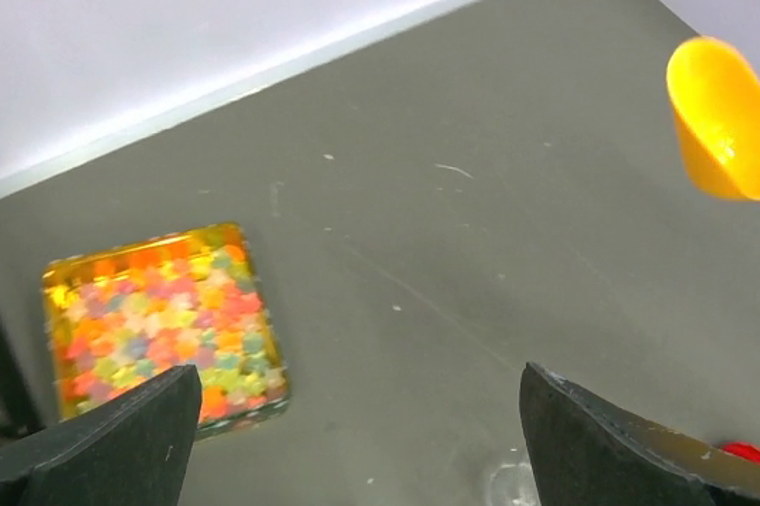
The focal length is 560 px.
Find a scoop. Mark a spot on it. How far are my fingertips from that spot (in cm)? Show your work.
Where the fingertips would meet: at (355, 375), depth ~ 14.9 cm
Scoop: at (736, 136), depth ~ 31.7 cm
Forward = object depth - fingertip depth = 31.7 - 14.9 = 16.8 cm
Right of the fingertips ~ 22.2 cm
Down from the fingertips ~ -11.6 cm
Straight-line distance = sqrt(forward**2 + right**2 + down**2) = sqrt(16.8**2 + 22.2**2 + (-11.6)**2) = 30.2 cm
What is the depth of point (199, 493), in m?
0.44
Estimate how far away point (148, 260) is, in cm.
50.1
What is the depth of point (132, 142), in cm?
57.7
